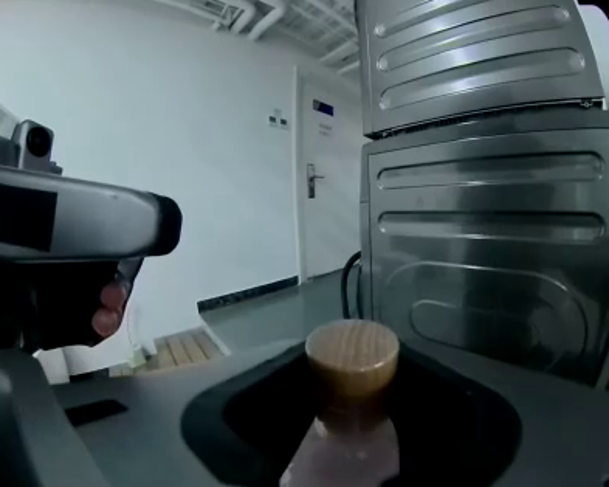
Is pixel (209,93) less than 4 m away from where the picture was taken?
Yep

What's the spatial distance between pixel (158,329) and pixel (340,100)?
2.60 m

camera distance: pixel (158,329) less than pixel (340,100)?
Yep

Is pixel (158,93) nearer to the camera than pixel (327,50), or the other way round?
Pixel (158,93)

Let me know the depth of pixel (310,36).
1.86 m

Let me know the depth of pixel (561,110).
0.18 m

